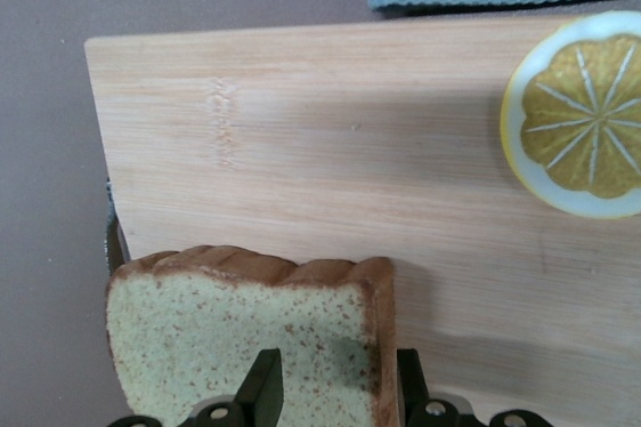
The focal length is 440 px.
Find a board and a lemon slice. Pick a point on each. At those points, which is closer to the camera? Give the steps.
Board: at (300, 144), depth ≈ 16.7 cm
Lemon slice: at (614, 107), depth ≈ 12.4 cm
Comparison: 12.4 < 16.7
Closer to the camera: lemon slice
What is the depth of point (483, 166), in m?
0.146
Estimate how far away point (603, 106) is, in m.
0.125
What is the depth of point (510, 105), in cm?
13.5
